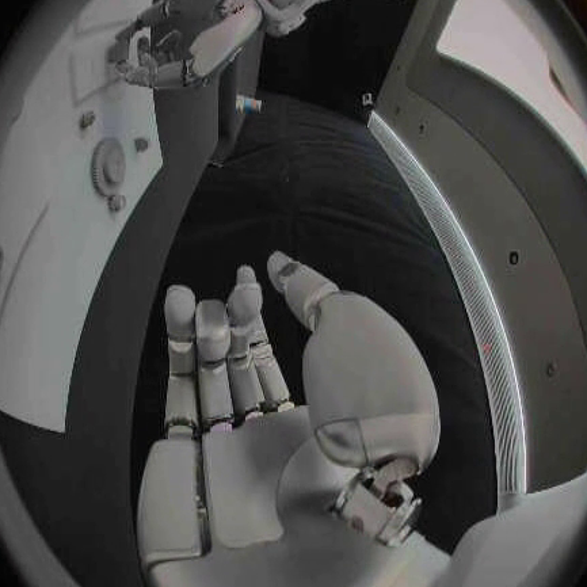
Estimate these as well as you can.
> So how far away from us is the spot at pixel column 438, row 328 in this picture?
~859 mm
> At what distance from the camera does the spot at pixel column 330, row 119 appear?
~1942 mm
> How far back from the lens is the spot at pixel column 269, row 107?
~1678 mm
